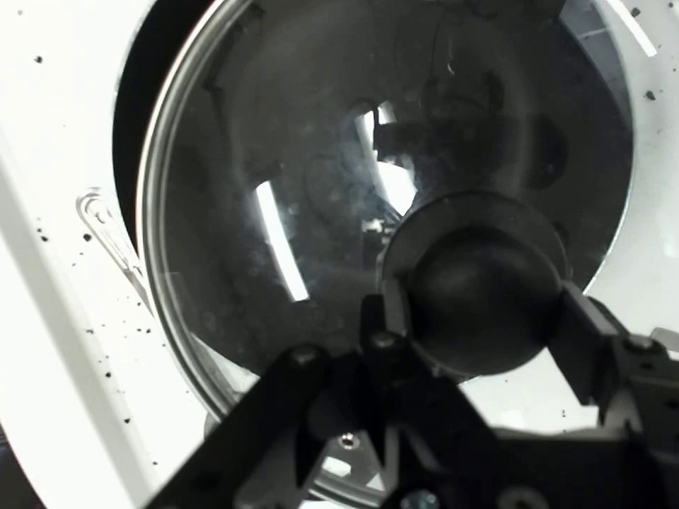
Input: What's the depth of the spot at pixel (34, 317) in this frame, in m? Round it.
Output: Its depth is about 0.39 m.
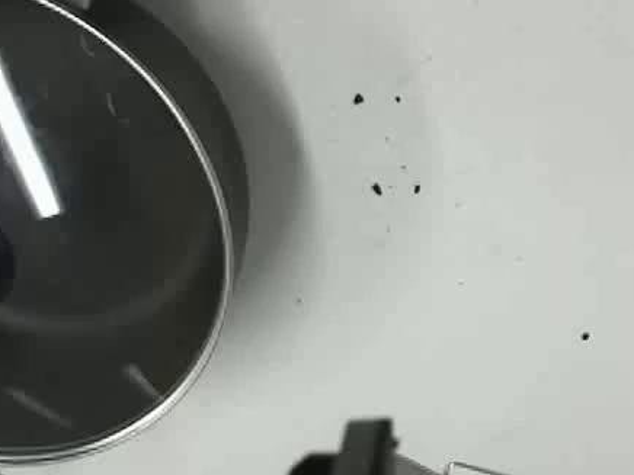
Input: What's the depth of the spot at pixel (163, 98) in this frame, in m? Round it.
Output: Its depth is about 0.49 m.
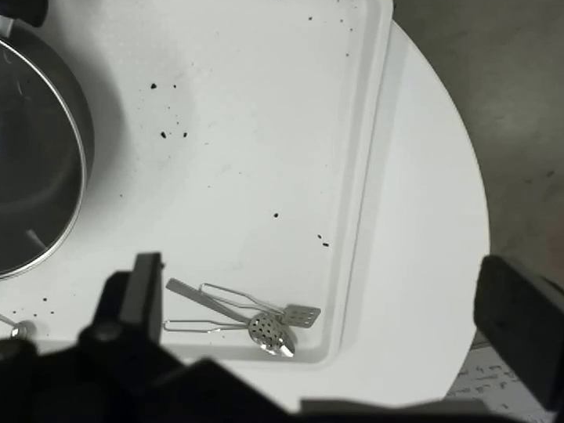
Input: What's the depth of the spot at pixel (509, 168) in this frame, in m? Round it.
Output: Its depth is about 1.58 m.
